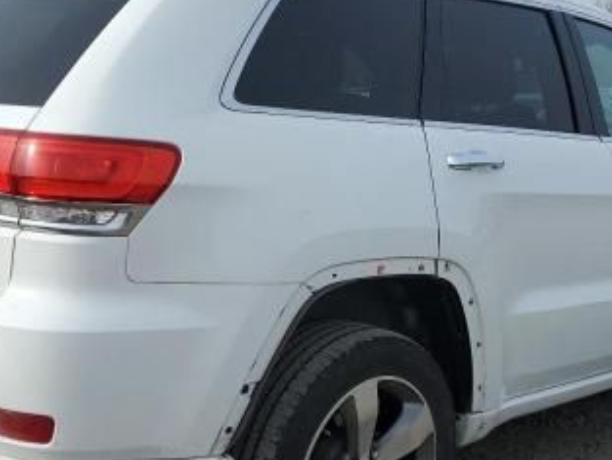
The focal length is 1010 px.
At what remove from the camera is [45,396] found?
2179 millimetres

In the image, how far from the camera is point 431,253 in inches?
111

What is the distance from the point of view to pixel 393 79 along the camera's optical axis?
2929mm

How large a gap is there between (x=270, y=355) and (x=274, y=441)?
0.22 meters

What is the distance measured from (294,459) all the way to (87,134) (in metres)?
0.95

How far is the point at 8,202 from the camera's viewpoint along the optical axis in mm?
2225

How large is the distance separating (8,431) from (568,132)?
215 centimetres

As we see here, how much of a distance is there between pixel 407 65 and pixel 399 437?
1072 millimetres

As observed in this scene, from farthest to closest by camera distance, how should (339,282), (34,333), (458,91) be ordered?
(458,91) > (339,282) > (34,333)

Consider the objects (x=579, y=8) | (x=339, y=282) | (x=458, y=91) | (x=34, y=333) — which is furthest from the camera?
(x=579, y=8)

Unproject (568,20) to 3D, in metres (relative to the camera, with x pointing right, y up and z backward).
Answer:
(0.95, 0.76, -3.69)

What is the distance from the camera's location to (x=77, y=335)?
2.16 meters

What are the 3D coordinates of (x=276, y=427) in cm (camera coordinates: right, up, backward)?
(-7, -48, -249)

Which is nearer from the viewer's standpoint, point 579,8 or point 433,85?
point 433,85

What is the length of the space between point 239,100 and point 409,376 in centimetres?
91

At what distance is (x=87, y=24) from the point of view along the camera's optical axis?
8.00 ft

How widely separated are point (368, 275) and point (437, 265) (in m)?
0.27

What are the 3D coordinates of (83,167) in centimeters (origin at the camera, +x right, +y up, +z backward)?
(-48, 13, -218)

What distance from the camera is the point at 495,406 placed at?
3183 mm

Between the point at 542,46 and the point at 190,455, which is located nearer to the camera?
the point at 190,455

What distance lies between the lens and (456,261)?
114 inches

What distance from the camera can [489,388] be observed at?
313 cm

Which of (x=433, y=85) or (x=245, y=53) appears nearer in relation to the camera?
(x=245, y=53)
